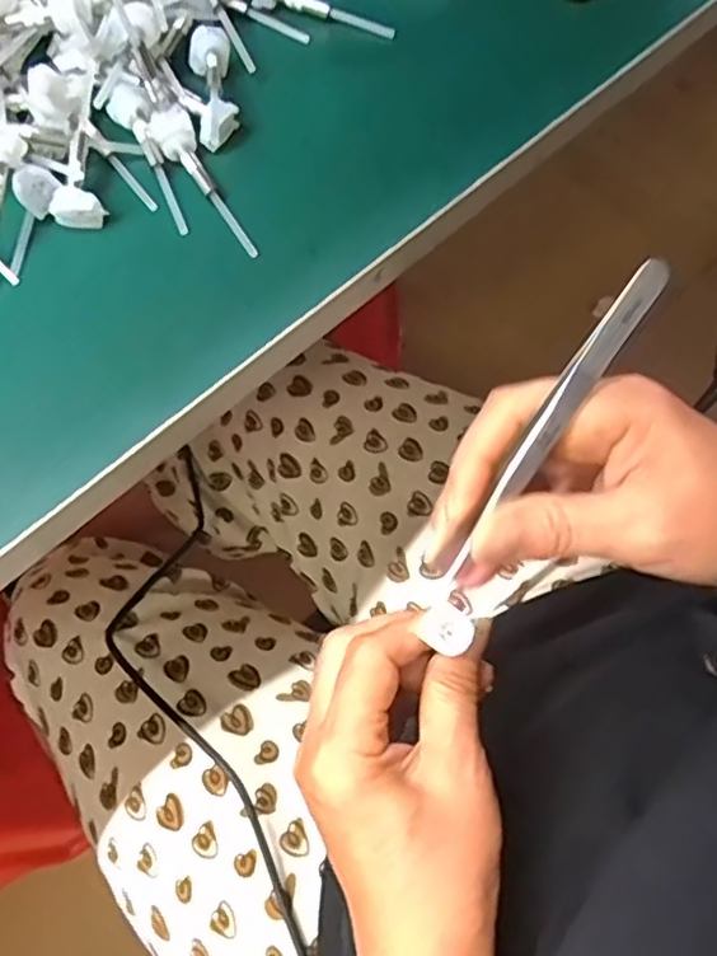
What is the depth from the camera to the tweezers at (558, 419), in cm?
24.0
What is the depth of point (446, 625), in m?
0.270
